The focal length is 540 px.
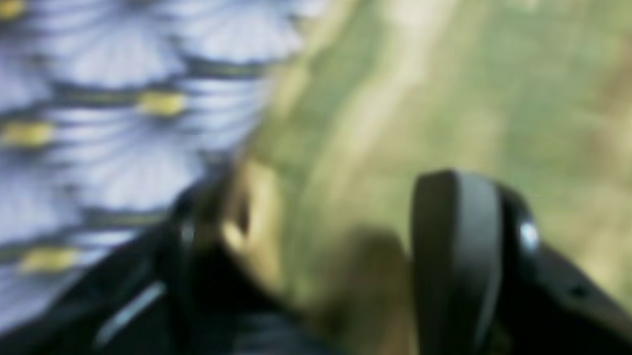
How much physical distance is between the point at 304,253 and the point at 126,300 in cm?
4.3

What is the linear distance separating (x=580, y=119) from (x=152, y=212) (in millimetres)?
105

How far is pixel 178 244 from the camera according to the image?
0.087 m

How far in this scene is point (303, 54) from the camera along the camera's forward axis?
0.406 feet

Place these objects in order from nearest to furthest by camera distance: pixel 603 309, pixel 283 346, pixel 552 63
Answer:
1. pixel 603 309
2. pixel 283 346
3. pixel 552 63

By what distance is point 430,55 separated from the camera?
13.0cm

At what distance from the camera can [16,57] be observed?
0.109 metres

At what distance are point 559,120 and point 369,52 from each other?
5.0 centimetres

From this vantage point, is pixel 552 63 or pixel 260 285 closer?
pixel 260 285

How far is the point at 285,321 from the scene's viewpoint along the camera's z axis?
0.361 ft

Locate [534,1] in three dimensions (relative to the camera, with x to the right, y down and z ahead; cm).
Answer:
(5.5, -4.4, 14.0)

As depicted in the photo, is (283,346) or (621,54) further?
(621,54)

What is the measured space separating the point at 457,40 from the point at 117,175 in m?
0.083

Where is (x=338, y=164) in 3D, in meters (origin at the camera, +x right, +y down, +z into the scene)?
(0.005, -0.003, 0.119)

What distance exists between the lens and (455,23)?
0.438 ft

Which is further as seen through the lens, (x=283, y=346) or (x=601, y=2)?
(x=601, y=2)

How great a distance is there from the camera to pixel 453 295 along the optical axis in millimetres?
84

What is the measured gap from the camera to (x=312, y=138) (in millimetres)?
119

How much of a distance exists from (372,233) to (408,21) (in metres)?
0.051

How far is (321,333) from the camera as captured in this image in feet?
0.363

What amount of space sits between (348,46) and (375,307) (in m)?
0.059

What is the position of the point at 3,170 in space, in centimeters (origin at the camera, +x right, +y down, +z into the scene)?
(-5.9, -0.1, 10.4)

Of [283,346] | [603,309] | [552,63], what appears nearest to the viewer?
[603,309]
